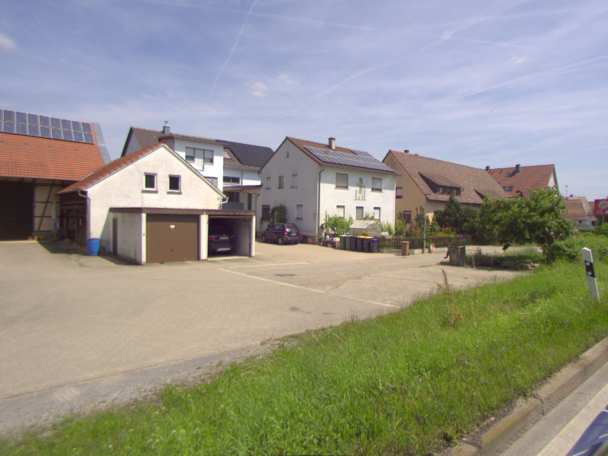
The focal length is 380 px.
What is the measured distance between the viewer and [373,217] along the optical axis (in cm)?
3433

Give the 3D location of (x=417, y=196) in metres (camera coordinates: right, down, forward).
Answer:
(13.05, -3.45, 42.81)

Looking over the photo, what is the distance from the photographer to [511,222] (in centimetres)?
1694

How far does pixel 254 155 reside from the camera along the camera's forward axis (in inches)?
1741

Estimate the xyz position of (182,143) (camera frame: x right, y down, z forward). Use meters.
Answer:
(-11.50, -7.78, 36.09)

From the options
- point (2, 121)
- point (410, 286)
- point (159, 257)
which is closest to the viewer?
point (410, 286)

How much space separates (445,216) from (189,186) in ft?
86.3

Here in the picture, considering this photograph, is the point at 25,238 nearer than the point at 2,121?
Yes

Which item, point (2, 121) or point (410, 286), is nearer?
point (410, 286)

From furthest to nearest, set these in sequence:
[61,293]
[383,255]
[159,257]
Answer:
[383,255] → [159,257] → [61,293]

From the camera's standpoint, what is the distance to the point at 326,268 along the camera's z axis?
17259 mm

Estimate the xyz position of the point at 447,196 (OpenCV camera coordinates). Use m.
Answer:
(17.06, -3.58, 44.25)

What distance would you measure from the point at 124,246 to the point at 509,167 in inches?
2798

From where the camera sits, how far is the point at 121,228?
64.7 ft

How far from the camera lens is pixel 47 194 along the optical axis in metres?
30.0

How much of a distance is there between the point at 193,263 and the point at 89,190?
8.11 metres

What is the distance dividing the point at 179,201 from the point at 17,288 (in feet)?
44.0

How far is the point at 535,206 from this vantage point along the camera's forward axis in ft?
55.3

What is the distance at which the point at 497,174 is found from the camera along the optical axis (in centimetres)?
7107

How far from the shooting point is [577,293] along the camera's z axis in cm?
718

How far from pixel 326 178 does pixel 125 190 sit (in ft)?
52.4

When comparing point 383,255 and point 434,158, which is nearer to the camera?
point 383,255

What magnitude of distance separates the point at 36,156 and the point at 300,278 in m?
26.8
